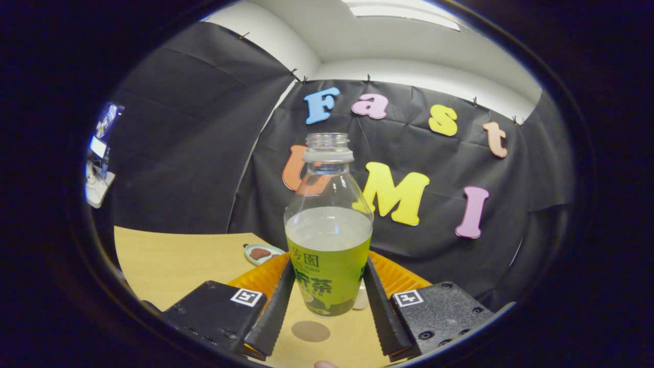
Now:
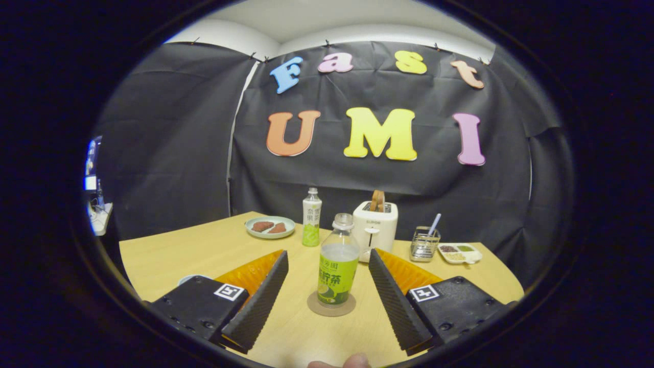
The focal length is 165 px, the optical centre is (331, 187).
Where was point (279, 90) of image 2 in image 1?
[308, 120]
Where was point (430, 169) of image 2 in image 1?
[427, 236]
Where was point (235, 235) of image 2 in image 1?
[232, 256]
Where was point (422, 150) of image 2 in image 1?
[425, 217]
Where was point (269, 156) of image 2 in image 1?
[281, 186]
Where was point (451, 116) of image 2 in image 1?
[463, 189]
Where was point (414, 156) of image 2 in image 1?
[416, 222]
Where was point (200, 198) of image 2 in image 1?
[203, 206]
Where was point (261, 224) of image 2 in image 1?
[259, 251]
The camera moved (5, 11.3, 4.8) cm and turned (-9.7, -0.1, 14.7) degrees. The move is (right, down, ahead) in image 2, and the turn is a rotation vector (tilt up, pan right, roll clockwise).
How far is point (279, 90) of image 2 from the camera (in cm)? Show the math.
Same point in image 1: (308, 120)
Lens distortion: too large to triangulate
Estimated depth ≈ 83.4 cm
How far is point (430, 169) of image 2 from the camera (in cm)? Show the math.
Same point in image 1: (427, 236)
Lens distortion: too large to triangulate
Estimated depth ≈ 59.6 cm
